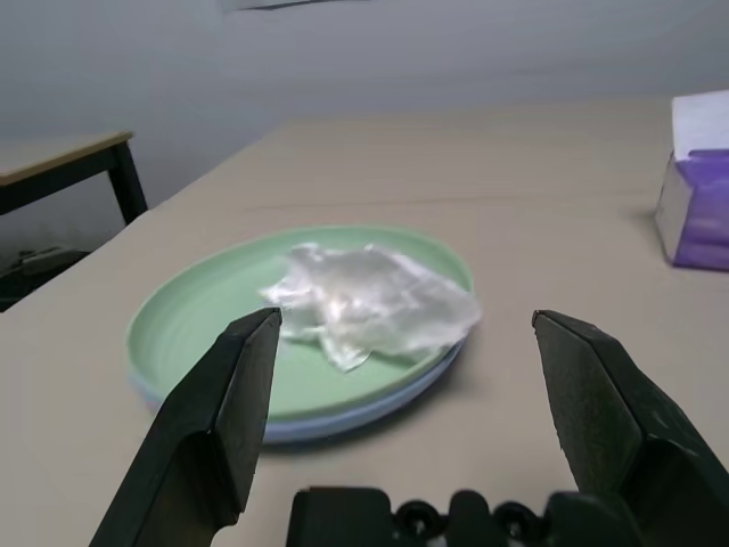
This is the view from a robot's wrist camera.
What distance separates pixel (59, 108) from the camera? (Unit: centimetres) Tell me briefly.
Roughly 149.8 cm from the viewpoint.

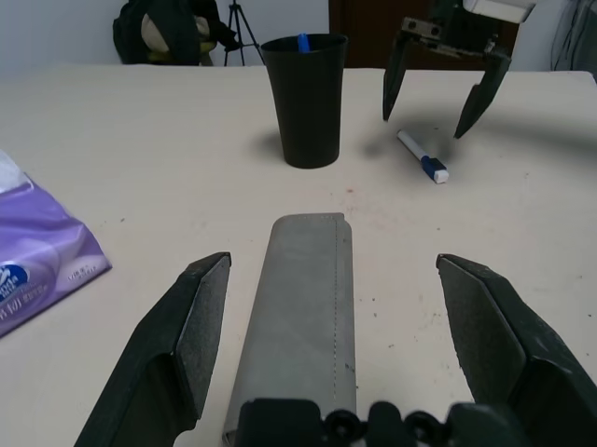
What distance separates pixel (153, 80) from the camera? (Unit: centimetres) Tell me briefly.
Roughly 73.4 cm from the viewpoint.

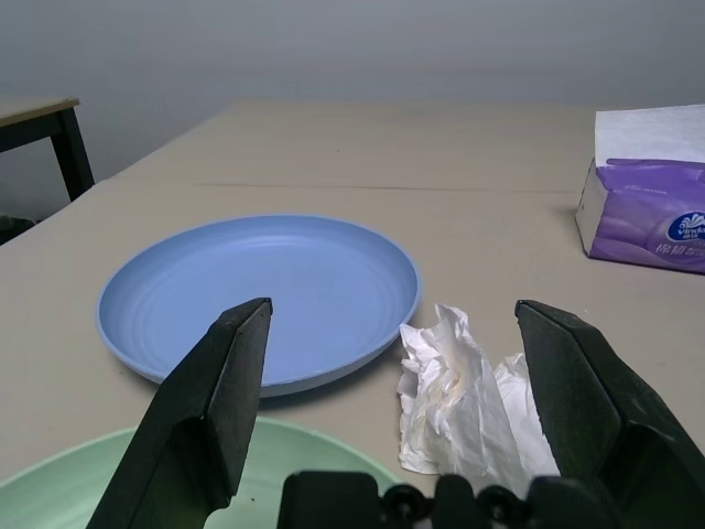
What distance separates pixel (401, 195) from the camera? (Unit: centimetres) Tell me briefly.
Roughly 46.5 cm from the viewpoint.

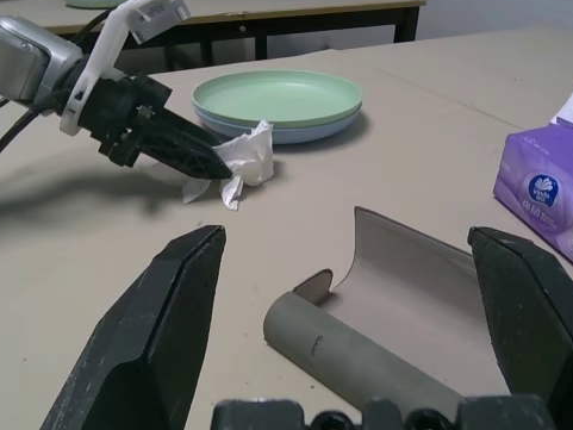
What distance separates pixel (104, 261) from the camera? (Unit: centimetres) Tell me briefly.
Roughly 31.3 cm from the viewpoint.

